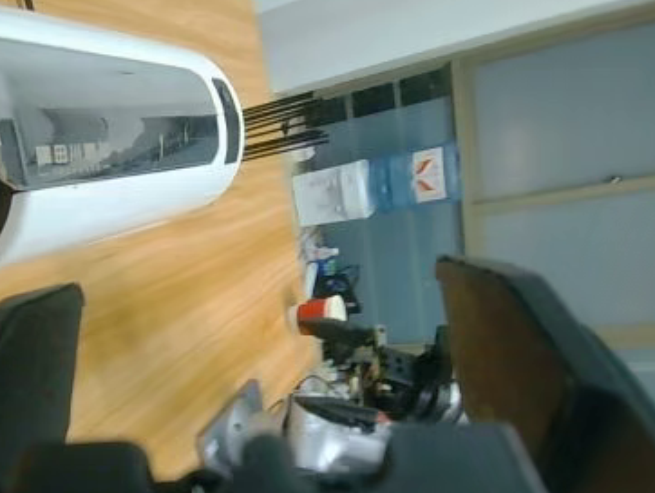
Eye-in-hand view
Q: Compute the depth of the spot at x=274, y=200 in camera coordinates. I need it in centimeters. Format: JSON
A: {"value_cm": 102.3}
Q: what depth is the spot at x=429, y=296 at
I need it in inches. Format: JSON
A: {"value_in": 101.9}
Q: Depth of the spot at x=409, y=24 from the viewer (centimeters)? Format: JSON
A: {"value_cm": 220.0}
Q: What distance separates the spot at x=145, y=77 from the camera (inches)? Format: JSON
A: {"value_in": 10.1}
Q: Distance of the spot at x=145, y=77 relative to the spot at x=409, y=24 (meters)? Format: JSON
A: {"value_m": 2.108}
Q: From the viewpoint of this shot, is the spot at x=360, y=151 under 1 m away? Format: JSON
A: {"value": false}
